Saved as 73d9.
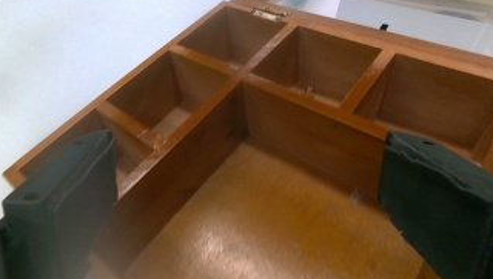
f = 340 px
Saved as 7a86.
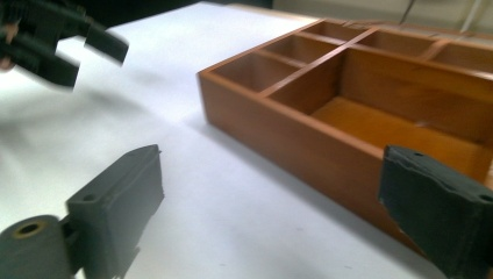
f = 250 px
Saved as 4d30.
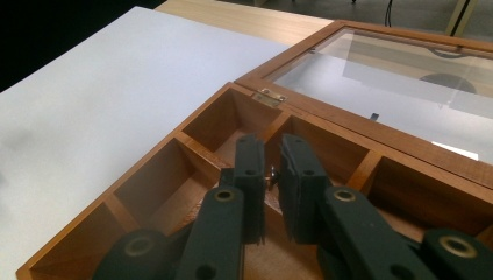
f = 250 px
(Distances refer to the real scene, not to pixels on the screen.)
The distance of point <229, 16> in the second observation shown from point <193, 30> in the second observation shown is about 0.103 m.
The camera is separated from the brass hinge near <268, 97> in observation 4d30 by 0.198 m.
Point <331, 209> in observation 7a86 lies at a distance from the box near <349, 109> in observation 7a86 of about 0.115 m.
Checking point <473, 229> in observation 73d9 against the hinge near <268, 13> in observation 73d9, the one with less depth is point <473, 229> in observation 73d9.
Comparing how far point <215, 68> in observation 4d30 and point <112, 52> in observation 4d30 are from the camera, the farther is point <112, 52> in observation 4d30.
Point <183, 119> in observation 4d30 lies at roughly 0.275 m from the camera.
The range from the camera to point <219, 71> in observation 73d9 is 0.203 m.
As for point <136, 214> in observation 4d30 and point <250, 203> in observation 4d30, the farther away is point <136, 214> in observation 4d30.
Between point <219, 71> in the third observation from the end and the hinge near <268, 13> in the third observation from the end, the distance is 0.071 m.
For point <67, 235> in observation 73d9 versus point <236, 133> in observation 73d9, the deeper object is point <236, 133> in observation 73d9.
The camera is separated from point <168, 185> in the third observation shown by 0.210 m.
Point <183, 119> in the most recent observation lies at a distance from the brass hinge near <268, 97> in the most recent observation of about 0.116 m.
